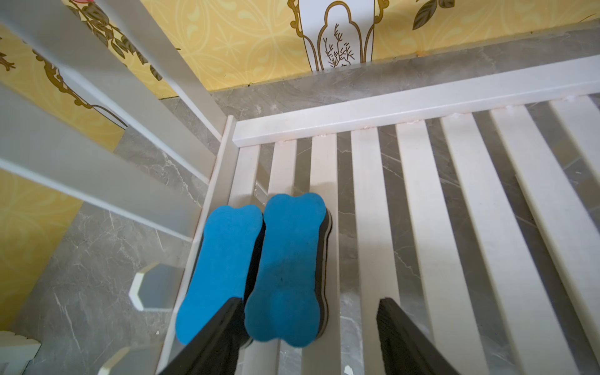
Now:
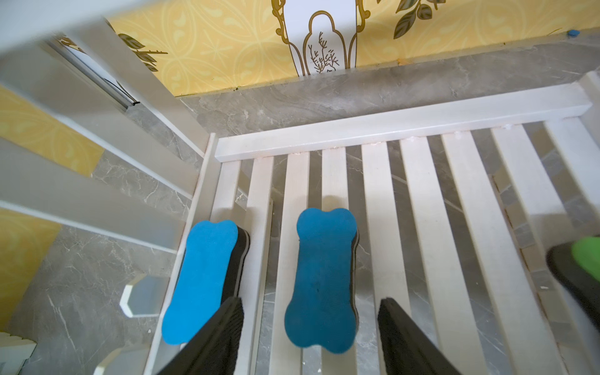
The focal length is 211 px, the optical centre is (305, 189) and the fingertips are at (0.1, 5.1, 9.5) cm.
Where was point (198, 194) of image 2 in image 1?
[215, 178]
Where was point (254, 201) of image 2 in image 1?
[276, 187]
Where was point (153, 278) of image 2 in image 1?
[166, 266]
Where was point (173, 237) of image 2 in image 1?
[189, 223]
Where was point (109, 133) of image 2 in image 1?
[122, 97]
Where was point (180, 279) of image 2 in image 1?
[197, 270]
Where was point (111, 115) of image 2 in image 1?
[124, 78]
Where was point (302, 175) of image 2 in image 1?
[329, 160]
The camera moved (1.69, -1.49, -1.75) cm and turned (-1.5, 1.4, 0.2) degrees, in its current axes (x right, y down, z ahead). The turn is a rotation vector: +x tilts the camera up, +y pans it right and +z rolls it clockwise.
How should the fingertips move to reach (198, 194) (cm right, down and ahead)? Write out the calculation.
Same point in image 1: (215, 178)
Lens distortion: small
Corrected for the turn = (215, 178) rotated by (1.5, -1.4, -0.2) degrees = (209, 173)
Parallax in y = 173 - 194 = -21 px
Pixels from centre = 173 - 189 = -16 px
Depth = (focal length · move down - pixels from centre · move ahead) / parallax = (211 · (-1.49) - (-16) · (-1.75)) / (-21) = (-314.39 - 28) / (-21) = -342.39 / (-21) = 16.3 cm
Right of the camera = (x - centre x) · depth / focal length = (198 - 305) · 16.3 / 211 = -8.3 cm
Down from the camera = (y - centre y) · depth / focal length = (194 - 189) · 16.3 / 211 = 0.4 cm
From the fingertips = (right, down, depth) - fingertips = (-8.3, 0.4, 16.3) - (0.1, 5.1, 9.5) = (-8.4, -4.7, 6.8) cm
Between the fingers? no
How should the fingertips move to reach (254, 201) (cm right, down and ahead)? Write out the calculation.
Same point in image 1: (276, 187)
Lens distortion: small
Corrected for the turn = (276, 187) rotated by (1.5, -1.4, -0.2) degrees = (271, 182)
Parallax in y = 182 - 201 = -19 px
Pixels from centre = 182 - 189 = -7 px
Depth = (focal length · move down - pixels from centre · move ahead) / parallax = (211 · (-1.49) - (-7) · (-1.75)) / (-19) = (-314.39 - 12.25) / (-19) = -326.64 / (-19) = 17.2 cm
Right of the camera = (x - centre x) · depth / focal length = (254 - 305) · 17.2 / 211 = -4.2 cm
Down from the camera = (y - centre y) · depth / focal length = (201 - 189) · 17.2 / 211 = 1.0 cm
From the fingertips = (right, down, depth) - fingertips = (-4.2, 1.0, 17.2) - (0.1, 5.1, 9.5) = (-4.3, -4.1, 7.7) cm
Between the fingers? no
